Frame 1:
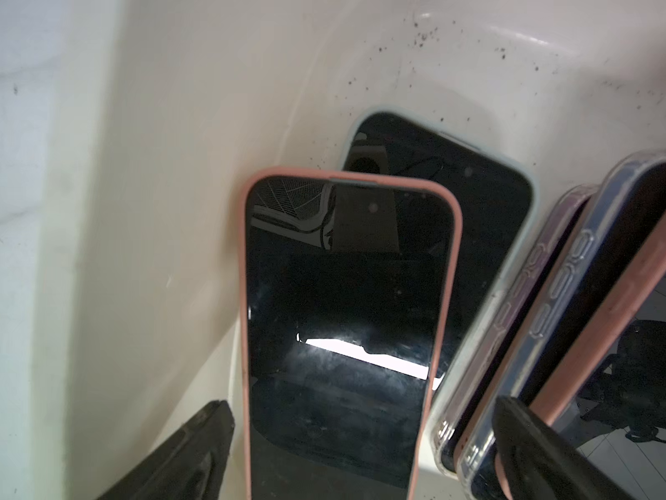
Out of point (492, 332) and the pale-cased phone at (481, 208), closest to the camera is the pale-cased phone at (481, 208).
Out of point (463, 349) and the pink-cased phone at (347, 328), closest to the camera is the pink-cased phone at (347, 328).
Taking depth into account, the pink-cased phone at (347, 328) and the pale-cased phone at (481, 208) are 0.068 metres apart.
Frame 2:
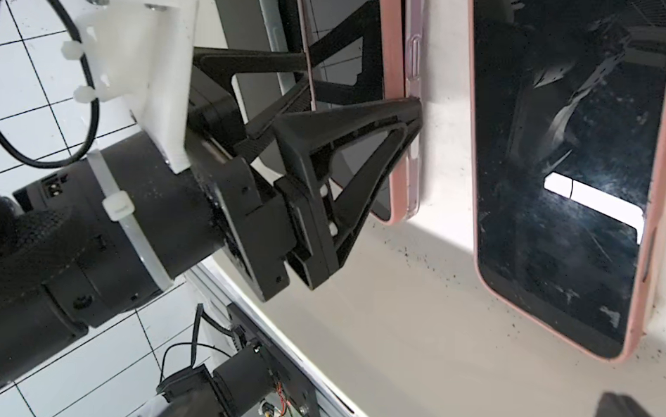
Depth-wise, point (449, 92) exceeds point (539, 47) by 0.070 metres.
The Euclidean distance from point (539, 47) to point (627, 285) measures 0.084 metres.
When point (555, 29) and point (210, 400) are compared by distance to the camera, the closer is point (210, 400).
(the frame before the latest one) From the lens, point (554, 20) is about 0.096 metres away.
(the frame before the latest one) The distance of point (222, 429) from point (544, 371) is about 0.120 metres.
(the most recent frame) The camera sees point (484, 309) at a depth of 0.259 metres.
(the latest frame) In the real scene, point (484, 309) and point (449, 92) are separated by 0.115 metres, point to point.
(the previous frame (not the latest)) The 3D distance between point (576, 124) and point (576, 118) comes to 0.002 metres.
